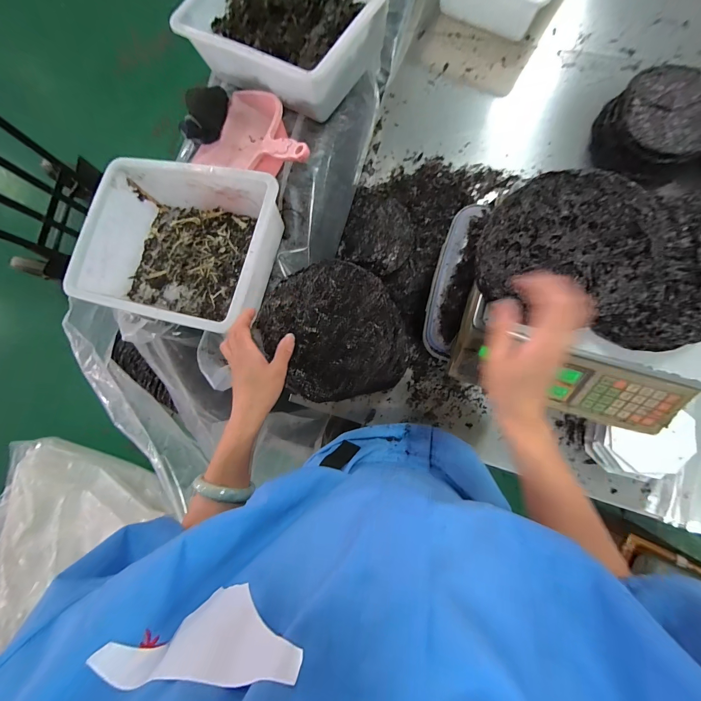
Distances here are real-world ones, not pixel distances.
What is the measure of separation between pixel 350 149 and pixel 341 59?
151 millimetres

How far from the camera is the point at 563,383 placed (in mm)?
507

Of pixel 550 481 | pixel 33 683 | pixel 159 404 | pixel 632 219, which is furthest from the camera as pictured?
pixel 159 404

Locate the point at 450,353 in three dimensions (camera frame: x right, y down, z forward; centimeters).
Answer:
(17.7, 0.6, 57.0)

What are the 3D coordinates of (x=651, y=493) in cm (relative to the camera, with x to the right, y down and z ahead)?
(61.7, 29.3, 66.0)

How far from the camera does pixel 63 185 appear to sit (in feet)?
4.476

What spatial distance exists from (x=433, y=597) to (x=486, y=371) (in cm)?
21.2

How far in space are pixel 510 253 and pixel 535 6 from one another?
0.685m

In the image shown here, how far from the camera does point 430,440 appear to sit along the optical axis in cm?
54.2

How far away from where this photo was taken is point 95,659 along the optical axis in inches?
6.81

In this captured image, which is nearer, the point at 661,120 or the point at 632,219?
the point at 632,219

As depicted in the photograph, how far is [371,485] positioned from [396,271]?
50.7 centimetres

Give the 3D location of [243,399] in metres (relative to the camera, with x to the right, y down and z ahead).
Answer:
(-0.131, 0.060, 0.394)

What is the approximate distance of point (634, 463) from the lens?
0.604 metres

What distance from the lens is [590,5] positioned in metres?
0.780

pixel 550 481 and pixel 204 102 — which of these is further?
pixel 204 102

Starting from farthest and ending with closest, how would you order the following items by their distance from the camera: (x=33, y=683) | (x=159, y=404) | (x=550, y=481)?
(x=159, y=404)
(x=550, y=481)
(x=33, y=683)

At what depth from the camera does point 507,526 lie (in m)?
0.266

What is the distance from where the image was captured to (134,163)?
1.982 feet

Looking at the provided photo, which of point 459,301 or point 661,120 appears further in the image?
point 661,120

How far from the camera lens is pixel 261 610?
19.3cm

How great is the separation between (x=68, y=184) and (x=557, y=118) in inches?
72.34

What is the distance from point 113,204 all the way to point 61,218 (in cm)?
116.8
